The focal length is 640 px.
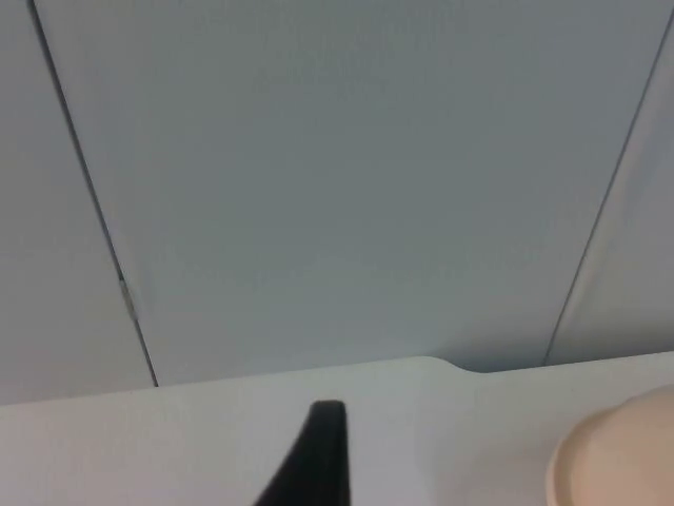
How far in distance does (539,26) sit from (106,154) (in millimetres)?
297

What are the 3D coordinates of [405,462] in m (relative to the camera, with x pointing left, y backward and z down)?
(-0.057, -0.568, 0.173)

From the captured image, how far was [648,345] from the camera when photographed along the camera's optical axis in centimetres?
68.9

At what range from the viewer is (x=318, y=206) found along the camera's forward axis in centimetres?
49.6

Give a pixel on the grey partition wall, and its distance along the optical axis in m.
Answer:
(337, 179), 0.481 m

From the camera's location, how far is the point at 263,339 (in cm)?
59.7

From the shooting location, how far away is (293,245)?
0.520 meters

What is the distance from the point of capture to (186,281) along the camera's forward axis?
53.2cm

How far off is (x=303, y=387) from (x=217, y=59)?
33.3cm

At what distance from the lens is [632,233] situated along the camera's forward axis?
56.4cm

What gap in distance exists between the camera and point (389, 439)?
1.918 feet

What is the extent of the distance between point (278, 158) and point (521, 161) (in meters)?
0.185

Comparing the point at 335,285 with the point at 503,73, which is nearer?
the point at 503,73

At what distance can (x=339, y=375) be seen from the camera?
63.5cm

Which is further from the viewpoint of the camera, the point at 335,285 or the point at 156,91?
the point at 335,285

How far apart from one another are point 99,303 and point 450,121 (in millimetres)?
315

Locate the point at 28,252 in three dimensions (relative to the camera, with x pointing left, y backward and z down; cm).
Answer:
(23.3, -48.8, -0.9)

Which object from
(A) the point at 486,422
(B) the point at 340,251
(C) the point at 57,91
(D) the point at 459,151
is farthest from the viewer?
(A) the point at 486,422
